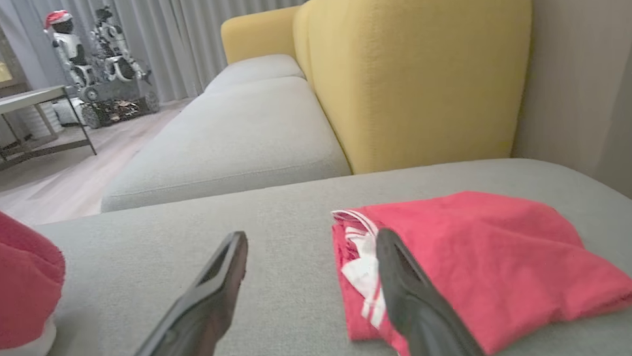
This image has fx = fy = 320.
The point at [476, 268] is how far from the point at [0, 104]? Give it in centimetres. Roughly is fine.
They're about 253 cm apart.
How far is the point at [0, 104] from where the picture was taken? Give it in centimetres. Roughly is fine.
It's roughly 179 cm from the lens.
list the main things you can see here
couch, red fabric, gripper fingers, table, curtains, robots
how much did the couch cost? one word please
unknown
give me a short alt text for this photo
a gripper reaches over a grey and yellow couch with red fabric lying on it.
